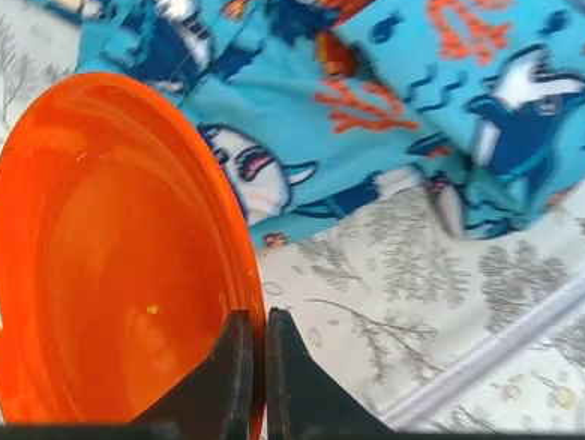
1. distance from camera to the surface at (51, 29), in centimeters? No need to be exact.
Estimated at 29 cm.
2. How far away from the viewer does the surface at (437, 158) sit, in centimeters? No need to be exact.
About 27 cm from the camera.
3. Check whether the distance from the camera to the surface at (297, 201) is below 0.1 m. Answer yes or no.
No
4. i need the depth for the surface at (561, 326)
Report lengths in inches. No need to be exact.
It's 11 in away.
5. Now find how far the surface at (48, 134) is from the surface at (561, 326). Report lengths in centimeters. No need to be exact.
They're about 25 cm apart.
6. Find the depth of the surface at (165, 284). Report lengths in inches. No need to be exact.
I'd estimate 7 in.
